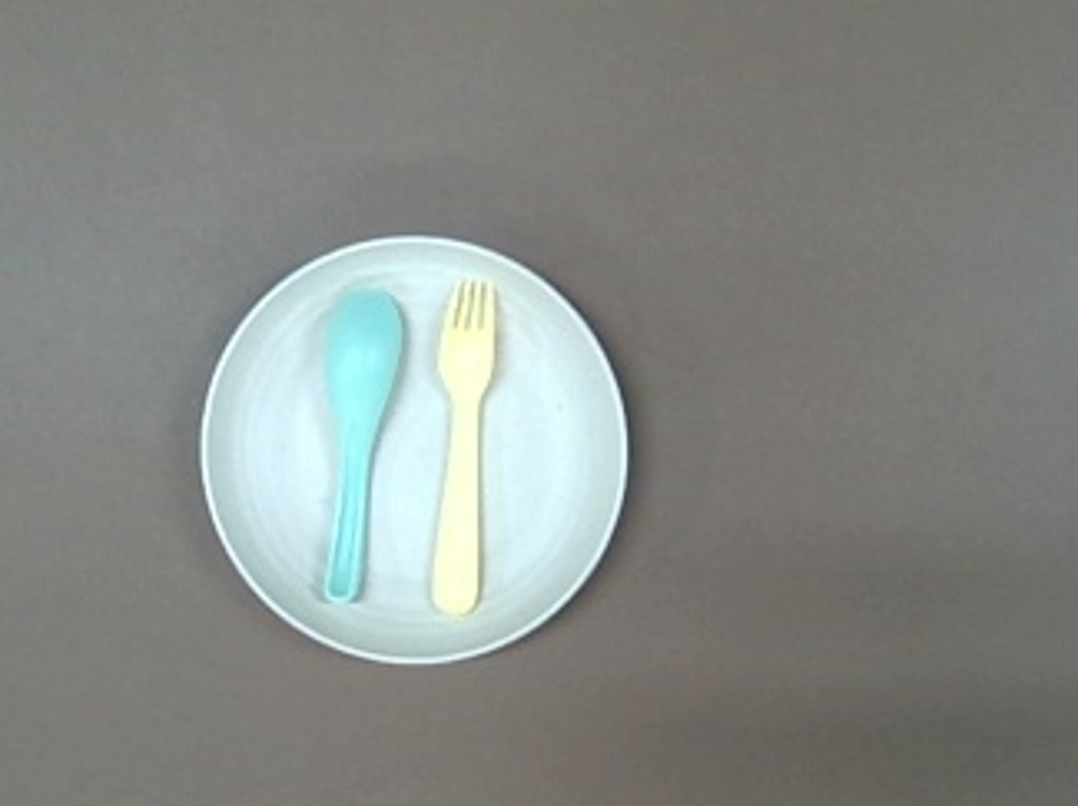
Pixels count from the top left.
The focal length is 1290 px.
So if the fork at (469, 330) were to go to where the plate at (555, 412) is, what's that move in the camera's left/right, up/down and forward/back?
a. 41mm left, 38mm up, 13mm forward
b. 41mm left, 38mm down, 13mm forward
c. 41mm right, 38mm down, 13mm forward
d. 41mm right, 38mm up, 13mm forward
c
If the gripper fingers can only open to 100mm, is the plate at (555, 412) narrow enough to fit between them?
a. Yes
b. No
b
